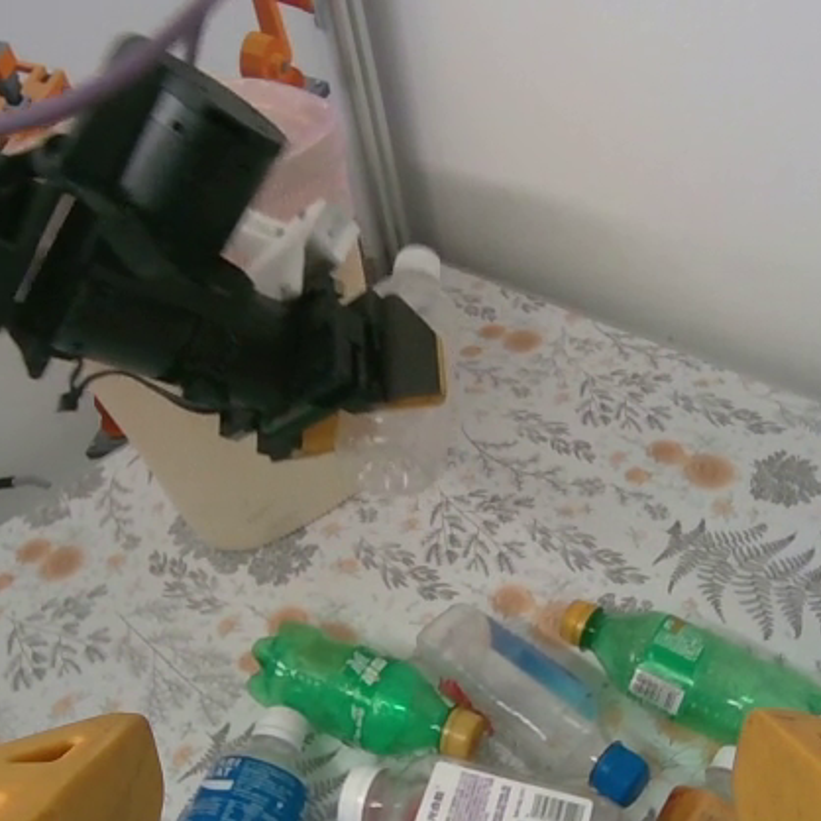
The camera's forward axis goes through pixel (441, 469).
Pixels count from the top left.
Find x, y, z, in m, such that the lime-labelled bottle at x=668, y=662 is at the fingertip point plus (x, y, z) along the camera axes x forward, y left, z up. [0.362, -0.133, -0.080]
